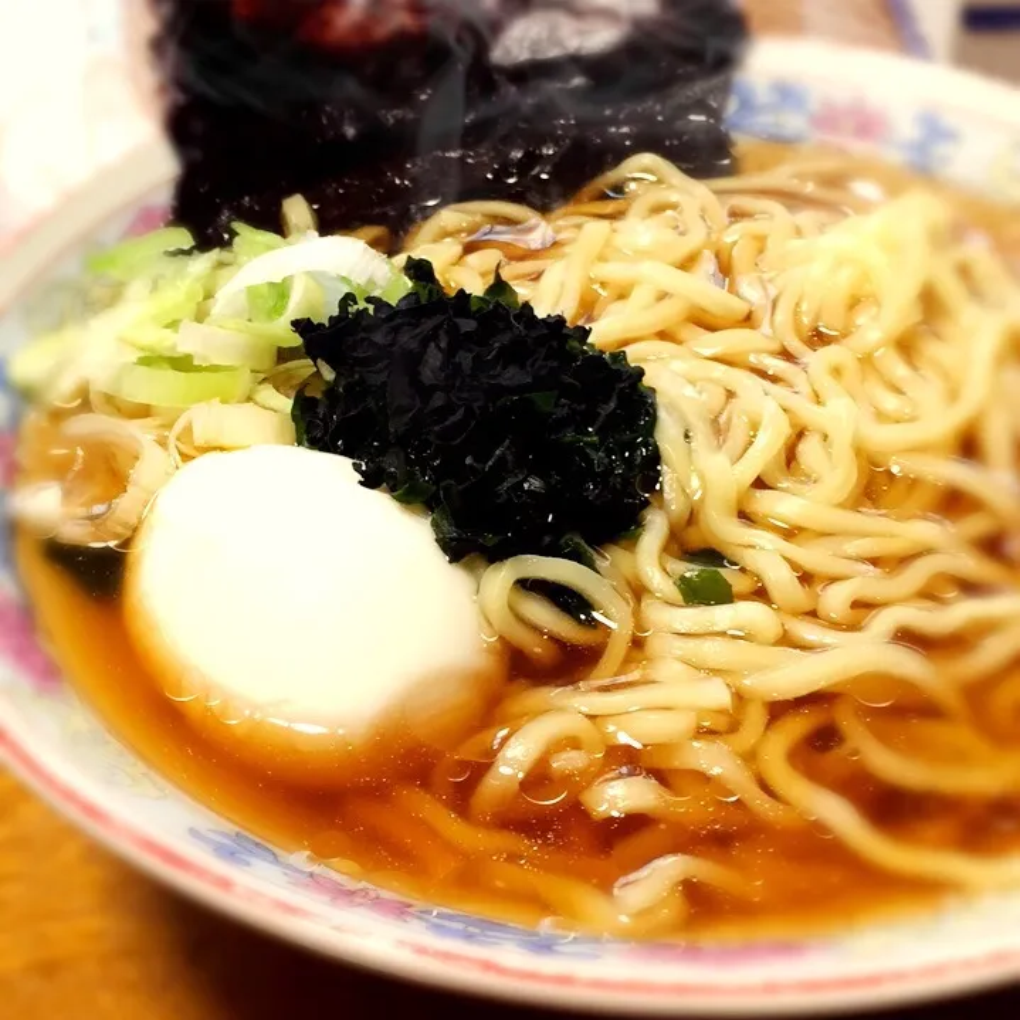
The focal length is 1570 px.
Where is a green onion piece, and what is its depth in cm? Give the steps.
Pixel: (179, 383)
Endpoints: (109, 382), (250, 385)
Size in pixels = √((250 - 109)² + (385 - 382)²) = 141 px
True size ≈ 2.1 cm
Depth = focal length · true size / size in pixels = 1570 · 2.1 / 141 = 23.4 cm
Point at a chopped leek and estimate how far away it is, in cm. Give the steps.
Pixel: (309, 263)
Endpoints: (216, 295), (387, 258)
Size in pixels = √((387 - 216)² + (295 - 258)²) = 175 px
True size ≈ 2.7 cm
Depth = focal length · true size / size in pixels = 1570 · 2.7 / 175 = 24.2 cm
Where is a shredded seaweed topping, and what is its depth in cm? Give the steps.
Pixel: (484, 419)
Endpoints: (294, 325), (651, 490)
Size in pixels = √((651 - 294)² + (490 - 325)²) = 393 px
True size ≈ 5.5 cm
Depth = focal length · true size / size in pixels = 1570 · 5.5 / 393 = 22.0 cm
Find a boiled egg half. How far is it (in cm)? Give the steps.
Pixel: (305, 616)
Endpoints: (149, 511), (475, 724)
Size in pixels = √((475 - 149)² + (724 - 511)²) = 389 px
True size ≈ 5.2 cm
Depth = focal length · true size / size in pixels = 1570 · 5.2 / 389 = 21.0 cm
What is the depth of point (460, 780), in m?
0.21
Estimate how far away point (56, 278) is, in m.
0.25
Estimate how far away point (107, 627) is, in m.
0.22
